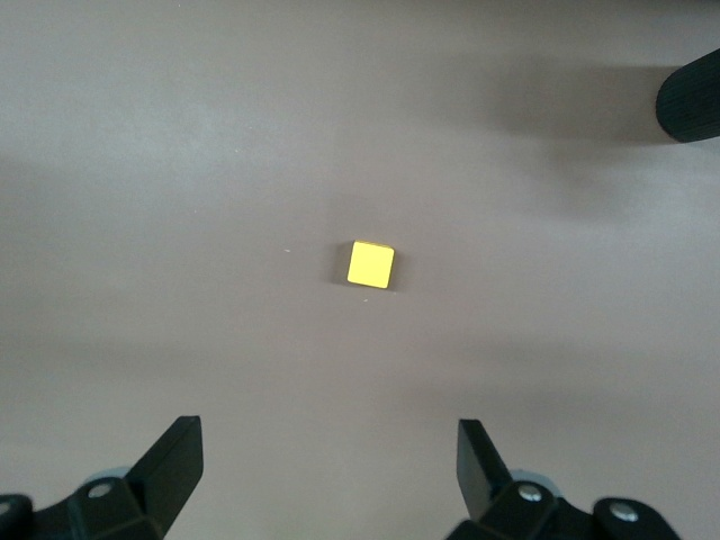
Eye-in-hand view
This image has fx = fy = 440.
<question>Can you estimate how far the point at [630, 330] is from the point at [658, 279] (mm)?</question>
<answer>77</answer>
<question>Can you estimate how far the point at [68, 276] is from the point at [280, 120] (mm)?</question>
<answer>353</answer>
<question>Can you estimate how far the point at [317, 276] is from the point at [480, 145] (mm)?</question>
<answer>271</answer>
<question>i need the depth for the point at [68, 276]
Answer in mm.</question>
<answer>580</answer>
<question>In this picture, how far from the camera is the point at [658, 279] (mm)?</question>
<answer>579</answer>
